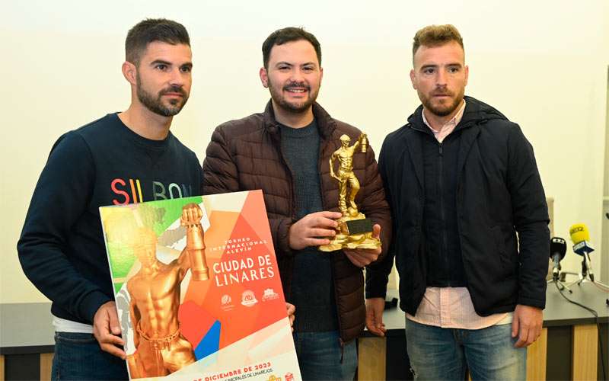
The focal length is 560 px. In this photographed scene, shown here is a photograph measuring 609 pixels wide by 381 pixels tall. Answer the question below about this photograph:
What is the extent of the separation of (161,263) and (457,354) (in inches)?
44.3

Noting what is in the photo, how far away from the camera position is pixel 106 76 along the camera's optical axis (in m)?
3.52

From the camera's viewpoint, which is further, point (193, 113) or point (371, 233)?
point (193, 113)

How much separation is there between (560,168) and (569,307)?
1984 mm

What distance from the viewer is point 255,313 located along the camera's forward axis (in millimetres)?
1502

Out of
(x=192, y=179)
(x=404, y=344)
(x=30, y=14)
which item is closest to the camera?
(x=192, y=179)

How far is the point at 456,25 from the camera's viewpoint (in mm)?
3980

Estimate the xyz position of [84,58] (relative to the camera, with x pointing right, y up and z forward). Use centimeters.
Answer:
(-137, 82, 348)

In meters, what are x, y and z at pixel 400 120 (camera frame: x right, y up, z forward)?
(0.68, 0.49, 3.97)

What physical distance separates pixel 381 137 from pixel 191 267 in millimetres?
2667

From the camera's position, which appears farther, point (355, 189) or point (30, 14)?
point (30, 14)

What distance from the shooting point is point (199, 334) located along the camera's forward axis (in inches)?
56.3

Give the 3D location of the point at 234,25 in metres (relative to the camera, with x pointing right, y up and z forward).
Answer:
(-0.46, 1.08, 3.67)

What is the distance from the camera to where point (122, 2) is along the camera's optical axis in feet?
11.4

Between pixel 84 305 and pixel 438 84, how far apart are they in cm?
134

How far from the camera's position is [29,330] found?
7.29ft

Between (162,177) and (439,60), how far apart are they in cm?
105

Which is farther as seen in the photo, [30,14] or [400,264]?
[30,14]

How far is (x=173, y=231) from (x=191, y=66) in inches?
22.6

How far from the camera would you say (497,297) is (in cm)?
188

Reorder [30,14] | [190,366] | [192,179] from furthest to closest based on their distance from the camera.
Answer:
1. [30,14]
2. [192,179]
3. [190,366]

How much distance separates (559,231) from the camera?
13.9 feet

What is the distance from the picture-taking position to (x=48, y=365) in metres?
2.06
